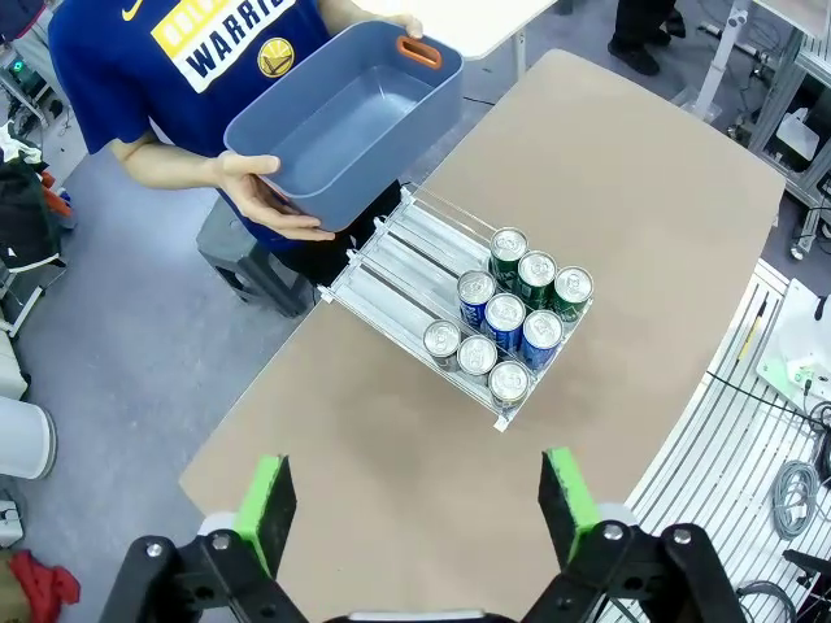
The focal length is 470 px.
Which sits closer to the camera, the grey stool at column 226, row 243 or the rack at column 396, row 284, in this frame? the rack
